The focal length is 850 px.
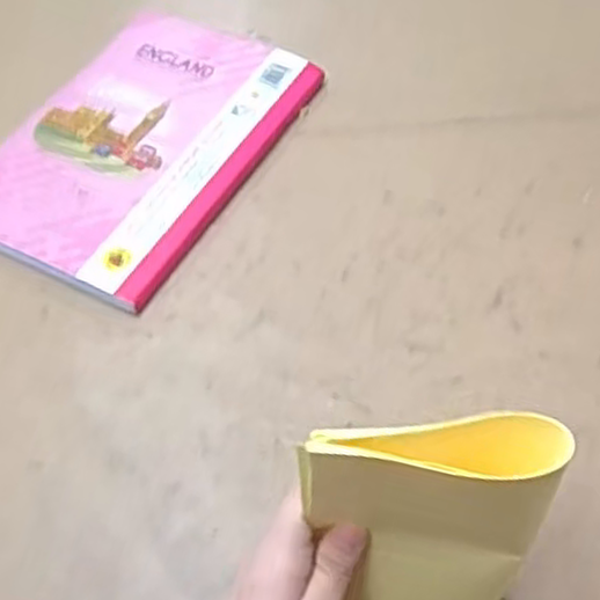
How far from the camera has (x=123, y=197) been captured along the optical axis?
600 millimetres

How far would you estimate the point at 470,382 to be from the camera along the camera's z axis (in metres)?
0.53

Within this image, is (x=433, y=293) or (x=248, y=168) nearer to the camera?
(x=433, y=293)

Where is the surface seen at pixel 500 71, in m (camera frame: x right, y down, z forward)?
(0.160, -0.182, 0.670)

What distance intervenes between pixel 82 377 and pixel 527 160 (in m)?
0.35

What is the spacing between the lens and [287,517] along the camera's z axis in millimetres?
382

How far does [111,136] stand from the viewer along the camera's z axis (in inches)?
25.08

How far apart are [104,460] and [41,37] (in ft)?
1.34

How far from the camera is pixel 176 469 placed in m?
0.50

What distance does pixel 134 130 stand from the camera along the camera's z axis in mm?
640

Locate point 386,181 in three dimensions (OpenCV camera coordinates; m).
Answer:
(0.064, -0.087, 0.624)

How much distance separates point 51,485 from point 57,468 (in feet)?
0.03

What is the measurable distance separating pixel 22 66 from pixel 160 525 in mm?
428

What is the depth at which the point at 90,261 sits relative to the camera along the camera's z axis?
57.3 centimetres

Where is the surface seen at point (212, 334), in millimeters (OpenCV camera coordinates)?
(-55, 22, 547)

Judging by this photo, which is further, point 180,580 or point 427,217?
point 427,217

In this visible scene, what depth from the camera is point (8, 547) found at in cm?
49.4

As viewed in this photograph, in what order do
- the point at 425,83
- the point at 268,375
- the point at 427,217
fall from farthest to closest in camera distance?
the point at 425,83
the point at 427,217
the point at 268,375

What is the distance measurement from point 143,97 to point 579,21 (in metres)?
0.36

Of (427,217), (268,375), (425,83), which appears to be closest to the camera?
(268,375)

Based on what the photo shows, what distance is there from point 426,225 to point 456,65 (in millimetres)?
162

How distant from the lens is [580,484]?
48.1 cm

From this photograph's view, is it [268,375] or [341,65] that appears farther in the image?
[341,65]
